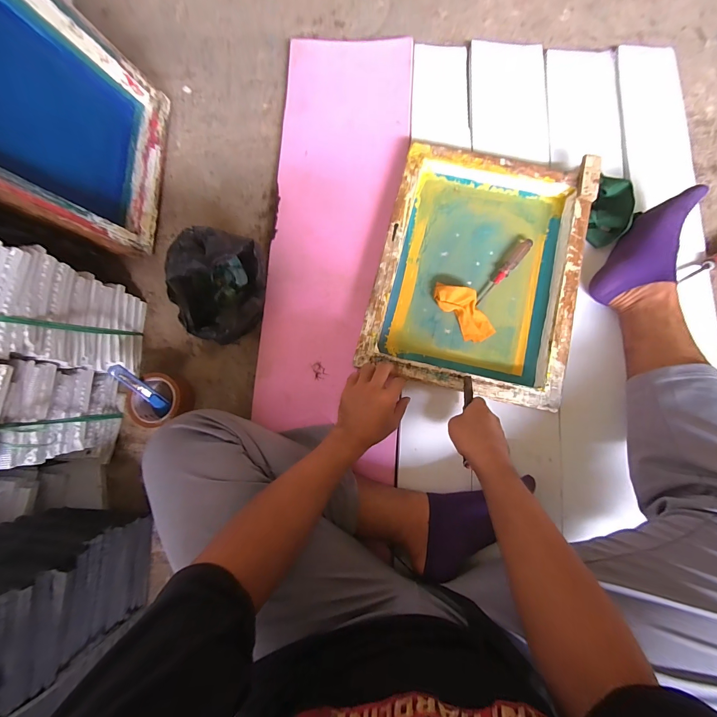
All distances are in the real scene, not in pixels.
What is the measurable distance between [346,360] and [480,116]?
581 millimetres

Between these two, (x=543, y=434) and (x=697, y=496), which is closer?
(x=697, y=496)

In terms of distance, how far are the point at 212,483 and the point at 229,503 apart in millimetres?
36

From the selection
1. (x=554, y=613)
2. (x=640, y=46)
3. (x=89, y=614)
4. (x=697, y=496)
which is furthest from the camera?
(x=640, y=46)

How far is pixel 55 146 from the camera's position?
1.787ft

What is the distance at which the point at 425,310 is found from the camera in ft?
2.05

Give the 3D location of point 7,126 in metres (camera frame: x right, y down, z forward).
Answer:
(-0.542, -0.360, 0.494)

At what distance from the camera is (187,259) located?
19.69 inches

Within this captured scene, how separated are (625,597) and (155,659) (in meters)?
0.50

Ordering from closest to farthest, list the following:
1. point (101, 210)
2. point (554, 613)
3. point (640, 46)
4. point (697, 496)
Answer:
point (554, 613) < point (697, 496) < point (101, 210) < point (640, 46)

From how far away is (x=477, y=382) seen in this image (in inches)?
22.31

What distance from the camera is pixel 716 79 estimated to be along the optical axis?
660 millimetres

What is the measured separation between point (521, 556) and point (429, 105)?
0.81 metres

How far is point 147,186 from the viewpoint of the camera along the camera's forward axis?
0.64 m

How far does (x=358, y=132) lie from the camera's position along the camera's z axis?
0.67 m

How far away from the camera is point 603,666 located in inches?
11.22

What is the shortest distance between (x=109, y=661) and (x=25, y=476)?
44.8cm

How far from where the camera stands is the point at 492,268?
62.3 centimetres

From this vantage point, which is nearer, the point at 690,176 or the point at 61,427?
the point at 61,427

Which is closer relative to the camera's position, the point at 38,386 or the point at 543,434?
the point at 38,386

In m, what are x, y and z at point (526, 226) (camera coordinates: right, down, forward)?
(0.331, -0.262, 0.633)

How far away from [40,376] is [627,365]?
3.063ft

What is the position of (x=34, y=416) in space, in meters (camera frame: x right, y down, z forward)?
(-0.459, 0.082, 0.466)
